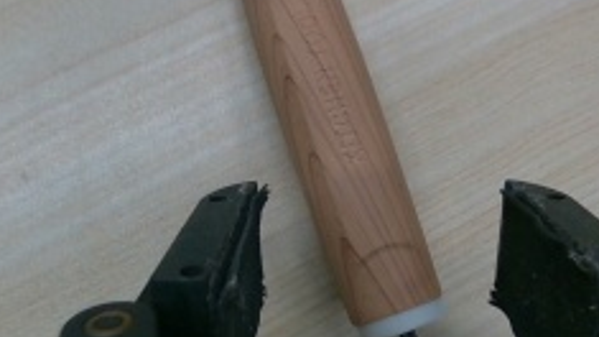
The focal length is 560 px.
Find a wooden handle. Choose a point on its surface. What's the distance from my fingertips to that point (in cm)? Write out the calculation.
Where the fingertips would meet: pixel (383, 221), depth ≈ 11.4 cm
Wooden handle: pixel (337, 139), depth ≈ 11.9 cm
Ahead = object depth − fingertip depth = 11.9 − 11.4 = 0.5 cm
Right of the fingertips ≈ -0.9 cm
Down from the fingertips ≈ -1.7 cm
Total distance = √(ahead² + right² + down²) = √(0.5² + (-0.9)² + (-1.7)²) = 2.0 cm
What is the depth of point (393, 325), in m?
0.117
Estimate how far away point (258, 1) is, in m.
0.124
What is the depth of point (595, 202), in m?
0.152
